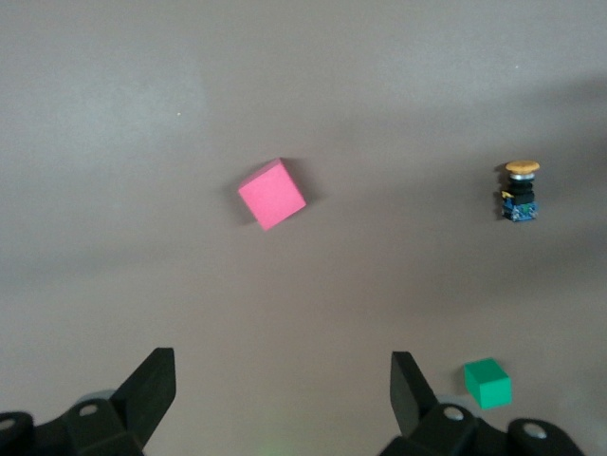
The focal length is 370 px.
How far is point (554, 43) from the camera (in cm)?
46.1
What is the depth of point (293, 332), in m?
0.559
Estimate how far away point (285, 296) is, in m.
0.539
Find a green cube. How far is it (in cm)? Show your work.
Pixel: (487, 382)
Edges: (467, 388), (510, 379)
Span in pixels = √((510 − 467)² + (388 − 379)²) = 44 px
Actual span ≈ 6.6 cm
Depth = focal length × actual span ÷ span in pixels = 370 × 6.6 ÷ 44 = 55.5 cm
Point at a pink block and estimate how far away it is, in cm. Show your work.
Pixel: (270, 194)
Edges: (257, 171), (286, 217)
Span in pixels = √((286 − 257)² + (217 − 171)²) = 54 px
Actual span ≈ 6.3 cm
Depth = focal length × actual span ÷ span in pixels = 370 × 6.3 ÷ 54 = 43.2 cm
